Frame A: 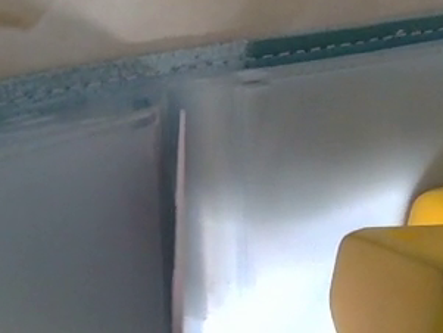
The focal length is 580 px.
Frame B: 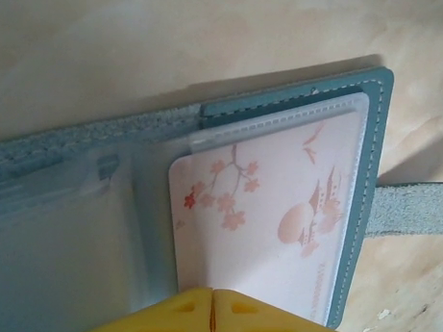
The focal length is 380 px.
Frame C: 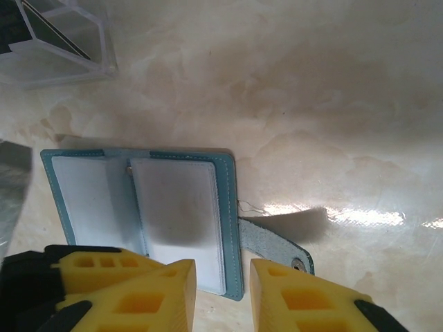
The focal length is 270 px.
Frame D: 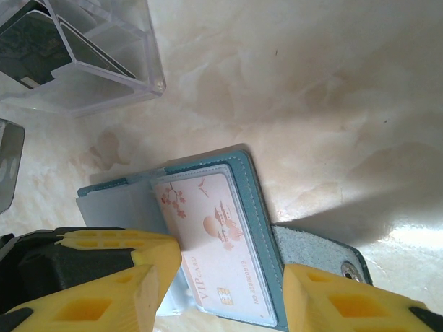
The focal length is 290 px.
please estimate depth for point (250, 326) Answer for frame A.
About 12.1 centimetres.
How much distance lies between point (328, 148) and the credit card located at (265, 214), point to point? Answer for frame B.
2.3 centimetres
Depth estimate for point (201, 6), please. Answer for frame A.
The depth is 9.6 centimetres.
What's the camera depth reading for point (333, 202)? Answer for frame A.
The camera is 12.0 centimetres from point (333, 202).
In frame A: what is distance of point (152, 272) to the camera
Somewhere near 10.6 centimetres.
